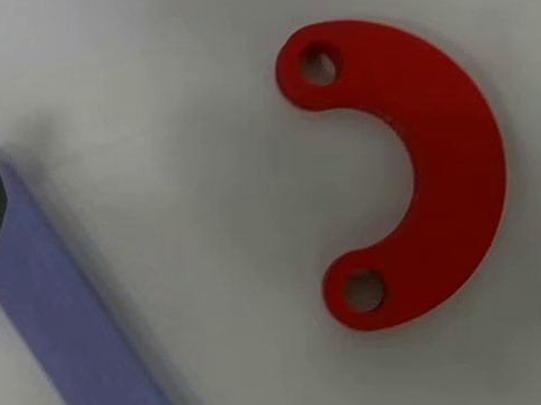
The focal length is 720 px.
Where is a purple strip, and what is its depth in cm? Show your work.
Pixel: (77, 341)
Opposite edges: (29, 349), (101, 301)
Size in the image = √((101 - 29)² + (349 - 301)²) = 87 px
Real size ≈ 1.9 cm
Depth = focal length × real size / size in the image = 720 × 1.9 / 87 = 15.7 cm
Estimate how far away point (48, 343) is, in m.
0.156
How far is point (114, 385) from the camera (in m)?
0.155
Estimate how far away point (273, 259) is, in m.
0.162
